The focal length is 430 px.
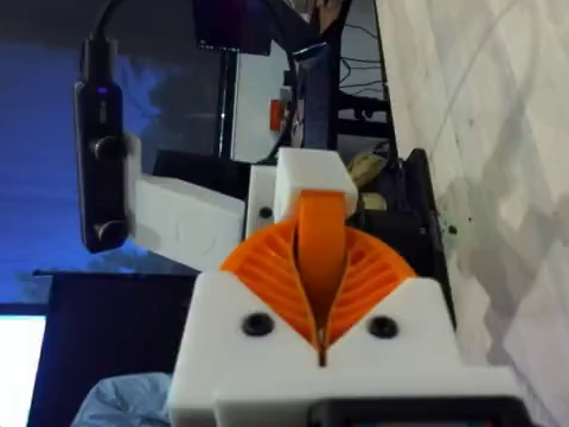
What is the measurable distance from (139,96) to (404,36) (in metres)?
2.199

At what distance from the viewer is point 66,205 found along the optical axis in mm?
2199

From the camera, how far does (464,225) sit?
14.93 inches

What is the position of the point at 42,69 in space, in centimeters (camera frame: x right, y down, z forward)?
(-128.7, -76.9, 237.7)

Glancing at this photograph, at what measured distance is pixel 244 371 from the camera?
0.123 m

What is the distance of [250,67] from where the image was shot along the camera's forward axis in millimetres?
2638

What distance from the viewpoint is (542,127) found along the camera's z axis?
11.21 inches

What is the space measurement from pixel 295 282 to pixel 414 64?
42.4cm

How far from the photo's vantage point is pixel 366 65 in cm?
234.5

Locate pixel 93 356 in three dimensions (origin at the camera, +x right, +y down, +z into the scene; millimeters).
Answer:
(-722, 541, 1697)

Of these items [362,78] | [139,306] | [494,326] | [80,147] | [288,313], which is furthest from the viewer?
[362,78]

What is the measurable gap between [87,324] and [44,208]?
0.739 meters

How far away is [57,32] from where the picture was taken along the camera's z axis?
2.457m

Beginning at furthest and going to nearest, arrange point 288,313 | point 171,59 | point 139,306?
point 171,59
point 139,306
point 288,313

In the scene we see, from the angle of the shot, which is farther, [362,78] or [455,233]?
[362,78]

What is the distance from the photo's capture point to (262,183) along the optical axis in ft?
0.847

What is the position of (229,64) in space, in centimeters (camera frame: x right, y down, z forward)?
(-32.8, -89.4, 261.3)

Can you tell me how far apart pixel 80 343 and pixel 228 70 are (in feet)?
5.479

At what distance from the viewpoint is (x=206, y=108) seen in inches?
98.93

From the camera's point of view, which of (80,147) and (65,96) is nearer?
(80,147)

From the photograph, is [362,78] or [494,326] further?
[362,78]

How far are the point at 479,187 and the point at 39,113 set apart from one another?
2467 mm

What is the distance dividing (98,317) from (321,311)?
1.794 meters
